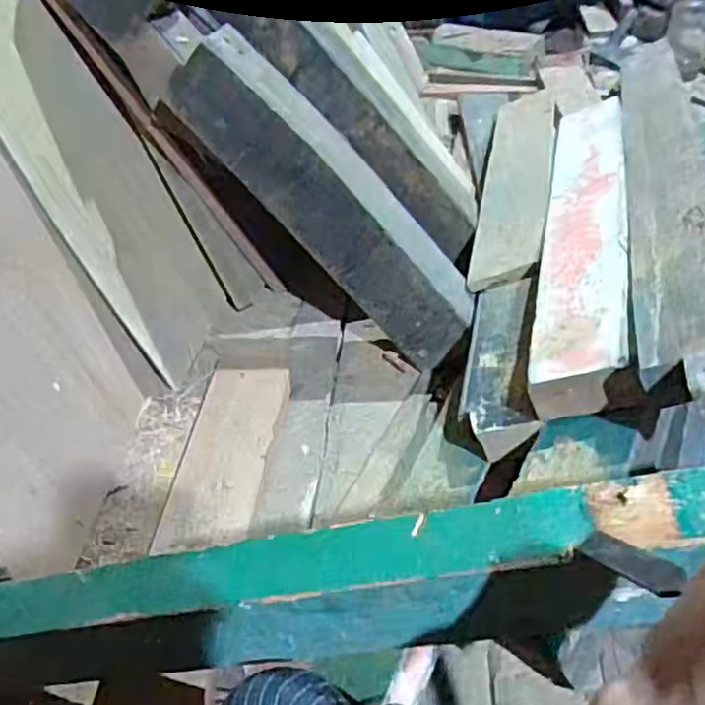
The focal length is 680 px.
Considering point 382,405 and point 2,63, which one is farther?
point 382,405

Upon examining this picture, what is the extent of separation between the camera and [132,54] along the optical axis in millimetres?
781

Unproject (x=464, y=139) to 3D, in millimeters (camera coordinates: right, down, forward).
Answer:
(224, -426, 1351)

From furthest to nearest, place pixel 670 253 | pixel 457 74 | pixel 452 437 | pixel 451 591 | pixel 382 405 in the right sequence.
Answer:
pixel 457 74
pixel 382 405
pixel 452 437
pixel 670 253
pixel 451 591

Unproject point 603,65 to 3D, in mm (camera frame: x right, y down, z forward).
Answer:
(605, -693, 1630)

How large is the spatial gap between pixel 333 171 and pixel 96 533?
1.660 ft

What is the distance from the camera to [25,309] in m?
0.728

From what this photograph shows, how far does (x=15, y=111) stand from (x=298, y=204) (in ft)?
1.075

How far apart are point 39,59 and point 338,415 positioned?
0.558 meters

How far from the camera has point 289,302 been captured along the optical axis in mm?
1095

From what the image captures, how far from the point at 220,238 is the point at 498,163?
0.515 metres

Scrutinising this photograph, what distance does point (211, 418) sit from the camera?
0.839 metres

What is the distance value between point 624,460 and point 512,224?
474 millimetres

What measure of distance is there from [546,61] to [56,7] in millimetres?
1189

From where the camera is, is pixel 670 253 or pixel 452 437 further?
pixel 452 437

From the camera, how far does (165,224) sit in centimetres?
94.2

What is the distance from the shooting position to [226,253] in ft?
3.349

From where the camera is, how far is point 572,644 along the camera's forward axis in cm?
48.7

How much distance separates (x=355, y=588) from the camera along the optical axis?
47.1 centimetres

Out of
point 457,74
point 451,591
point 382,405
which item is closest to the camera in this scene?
point 451,591

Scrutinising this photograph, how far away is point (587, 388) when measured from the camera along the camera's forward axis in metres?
0.638

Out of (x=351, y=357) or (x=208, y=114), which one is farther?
(x=351, y=357)

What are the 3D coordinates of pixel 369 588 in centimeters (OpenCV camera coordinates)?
(1.2, 16.2, 46.4)
